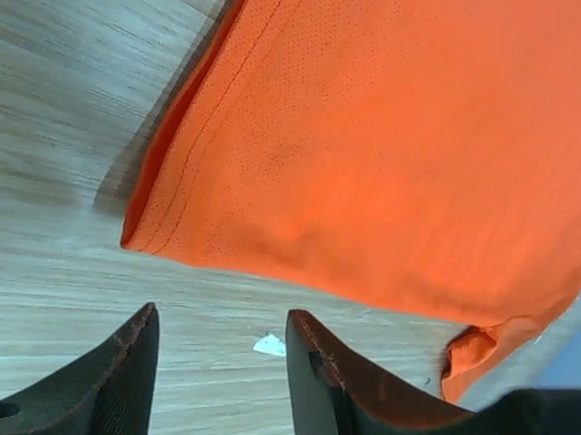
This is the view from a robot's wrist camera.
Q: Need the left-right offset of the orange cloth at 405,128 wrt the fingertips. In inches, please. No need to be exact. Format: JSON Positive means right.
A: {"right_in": 3}
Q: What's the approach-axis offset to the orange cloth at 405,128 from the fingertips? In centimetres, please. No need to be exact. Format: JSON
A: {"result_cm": 10}
